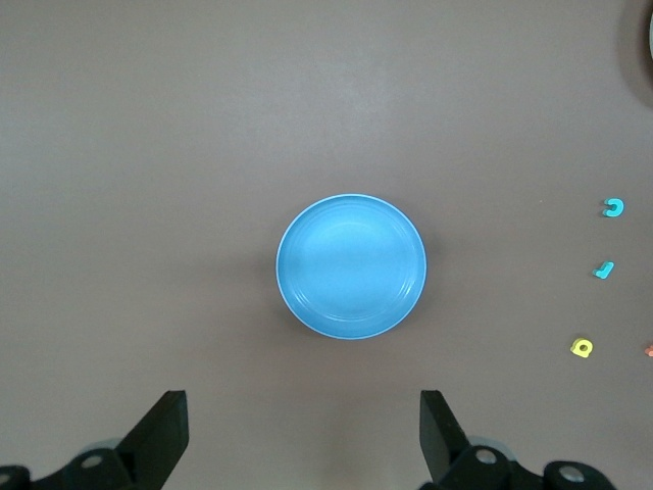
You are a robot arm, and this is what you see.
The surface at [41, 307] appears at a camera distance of 56 cm.
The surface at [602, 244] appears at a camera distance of 53 cm.
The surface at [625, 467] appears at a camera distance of 61 cm.
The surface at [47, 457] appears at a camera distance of 61 cm.
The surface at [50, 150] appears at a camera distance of 51 cm.
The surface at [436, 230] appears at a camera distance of 53 cm.
